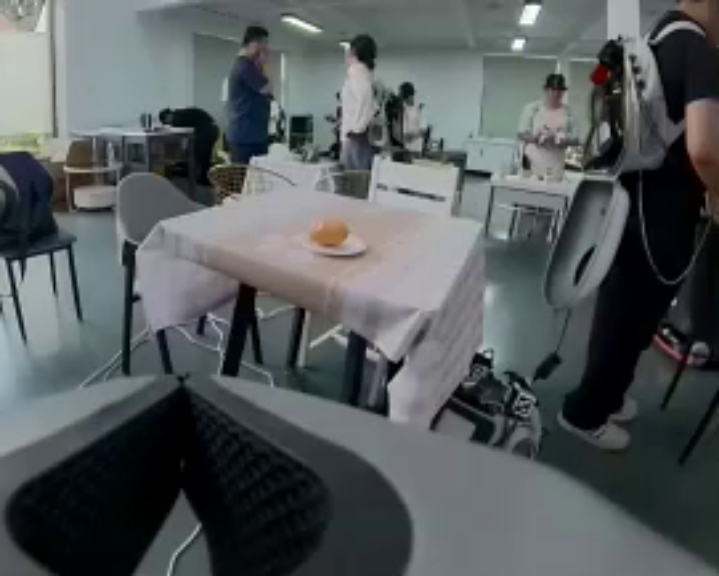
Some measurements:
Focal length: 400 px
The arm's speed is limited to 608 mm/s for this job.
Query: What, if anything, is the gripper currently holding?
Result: Nothing.
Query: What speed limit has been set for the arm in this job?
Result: 608 mm/s.
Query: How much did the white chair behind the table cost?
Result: The price of the chair cannot be determined from the photo.
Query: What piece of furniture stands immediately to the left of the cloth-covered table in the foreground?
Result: It is a grey chair with dark legs.
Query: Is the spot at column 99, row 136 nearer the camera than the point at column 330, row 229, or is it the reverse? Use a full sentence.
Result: Measured from the camera, the closer of the spot at column 99, row 136 and the point at column 330, row 229 is the point at column 330, row 229.
